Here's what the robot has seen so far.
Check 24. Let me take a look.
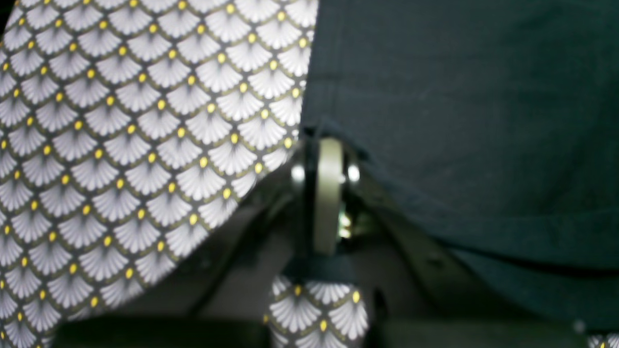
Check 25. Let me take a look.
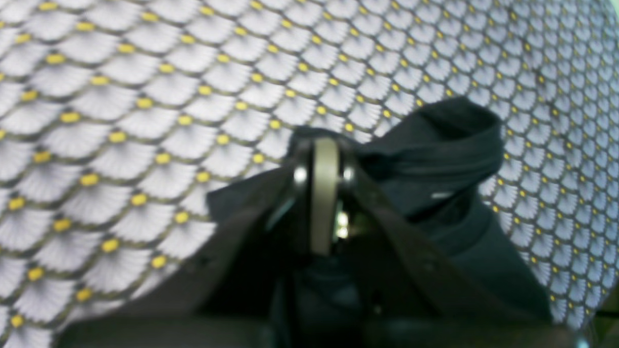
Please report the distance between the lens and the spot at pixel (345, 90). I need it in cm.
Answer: 22.2 centimetres
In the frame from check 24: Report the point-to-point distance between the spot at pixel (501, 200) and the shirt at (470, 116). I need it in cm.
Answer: 6.2 centimetres
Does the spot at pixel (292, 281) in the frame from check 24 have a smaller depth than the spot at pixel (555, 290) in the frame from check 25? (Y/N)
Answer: Y
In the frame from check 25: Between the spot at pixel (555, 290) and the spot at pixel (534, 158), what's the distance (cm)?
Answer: 13.0 centimetres
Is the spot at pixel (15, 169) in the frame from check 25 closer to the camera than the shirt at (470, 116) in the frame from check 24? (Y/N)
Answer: Y
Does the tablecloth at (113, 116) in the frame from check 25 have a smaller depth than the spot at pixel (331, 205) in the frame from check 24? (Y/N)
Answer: N
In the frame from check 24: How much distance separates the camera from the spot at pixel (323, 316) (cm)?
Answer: 18.3 centimetres
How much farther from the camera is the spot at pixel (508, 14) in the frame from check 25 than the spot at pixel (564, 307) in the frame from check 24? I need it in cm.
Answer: 11.8 centimetres
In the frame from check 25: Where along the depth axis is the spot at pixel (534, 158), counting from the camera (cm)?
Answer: 27.4 centimetres
